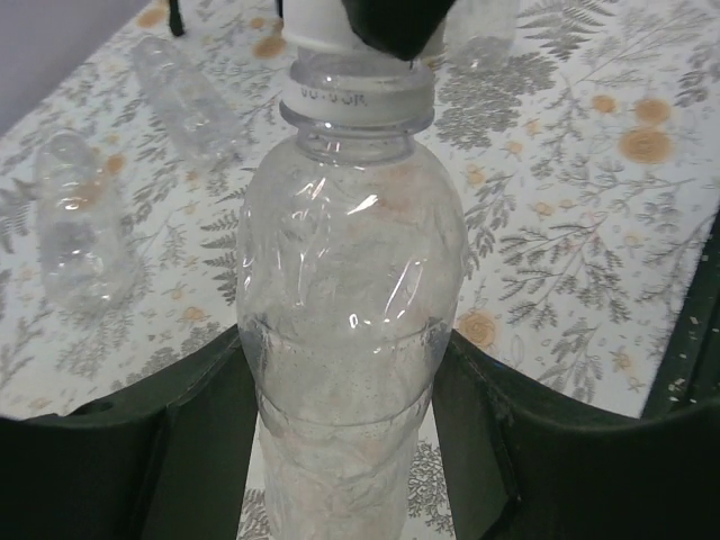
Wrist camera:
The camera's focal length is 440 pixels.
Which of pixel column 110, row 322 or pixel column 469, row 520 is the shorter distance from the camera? pixel column 469, row 520
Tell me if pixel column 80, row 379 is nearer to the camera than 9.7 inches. no
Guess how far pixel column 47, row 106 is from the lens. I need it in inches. 21.1
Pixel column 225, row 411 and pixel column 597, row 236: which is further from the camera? pixel column 597, row 236
